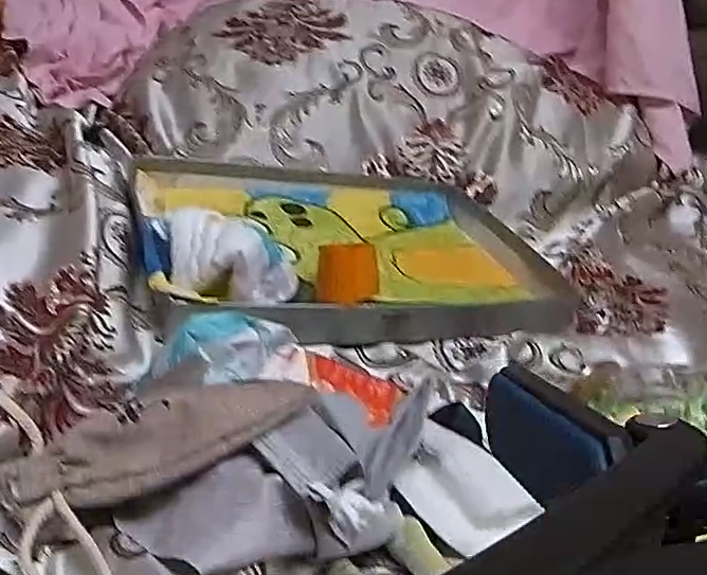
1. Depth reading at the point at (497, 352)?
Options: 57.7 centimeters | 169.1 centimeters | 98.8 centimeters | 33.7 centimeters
57.7 centimeters
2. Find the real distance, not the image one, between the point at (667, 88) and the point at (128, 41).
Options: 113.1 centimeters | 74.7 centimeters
74.7 centimeters
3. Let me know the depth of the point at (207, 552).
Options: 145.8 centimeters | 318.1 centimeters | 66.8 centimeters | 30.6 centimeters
30.6 centimeters
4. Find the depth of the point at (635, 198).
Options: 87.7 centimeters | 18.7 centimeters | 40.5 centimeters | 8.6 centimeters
87.7 centimeters
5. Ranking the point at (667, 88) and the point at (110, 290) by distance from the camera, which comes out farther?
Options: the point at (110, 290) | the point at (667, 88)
the point at (667, 88)
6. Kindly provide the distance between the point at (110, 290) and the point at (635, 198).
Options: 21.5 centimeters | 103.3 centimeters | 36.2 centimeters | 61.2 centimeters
61.2 centimeters
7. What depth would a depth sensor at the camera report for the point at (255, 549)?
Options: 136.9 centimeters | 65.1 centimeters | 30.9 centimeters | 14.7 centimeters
30.9 centimeters
